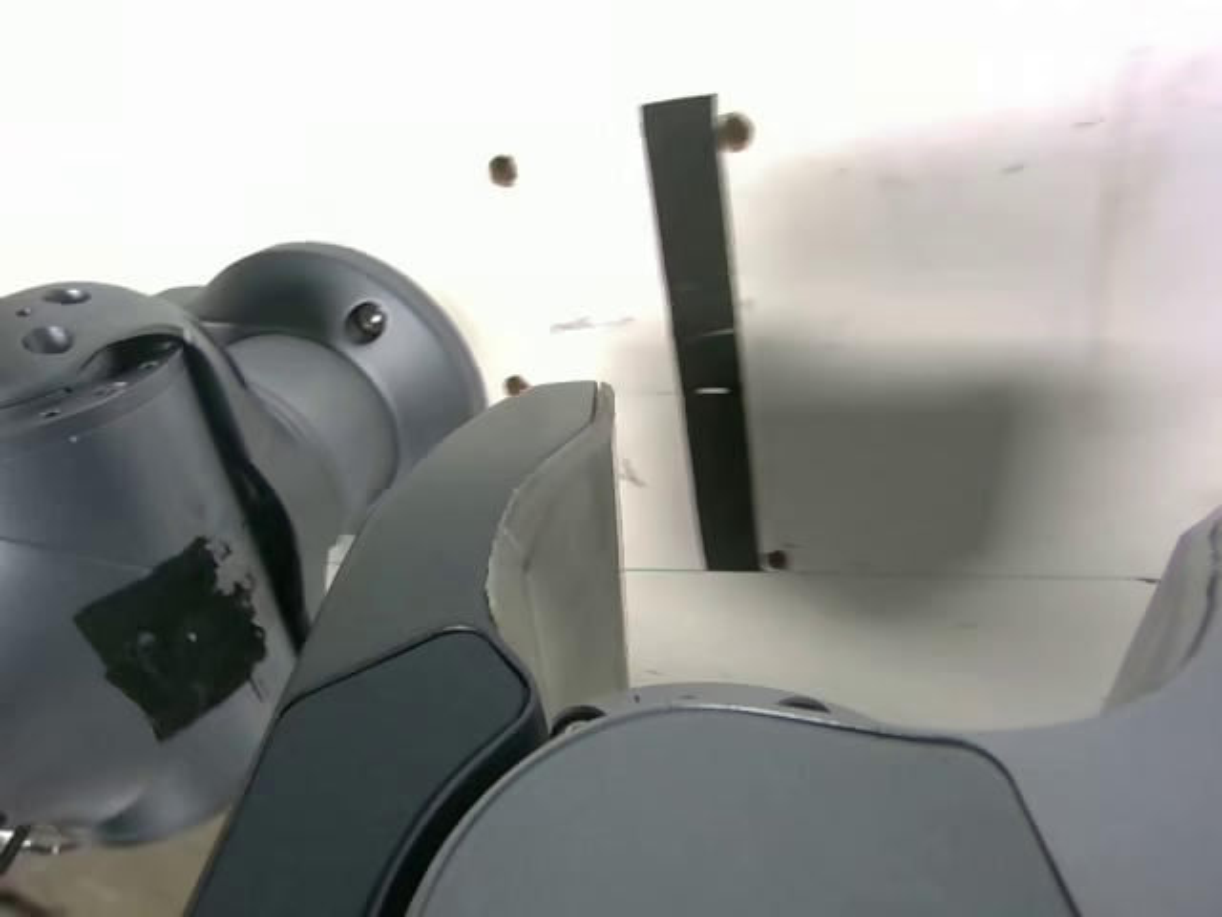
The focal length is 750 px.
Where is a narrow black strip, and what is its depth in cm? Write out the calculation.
Pixel: (699, 323)
Endpoints: (677, 100), (733, 570)
Span in pixels = √((733 - 677)² + (570 - 100)²) = 473 px
Physical span ≈ 14.9 cm
Depth = focal length × physical span / span in pixels = 750 × 14.9 / 473 = 23.6 cm
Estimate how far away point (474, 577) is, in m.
0.08
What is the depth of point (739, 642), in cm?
27.5
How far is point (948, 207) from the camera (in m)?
0.19
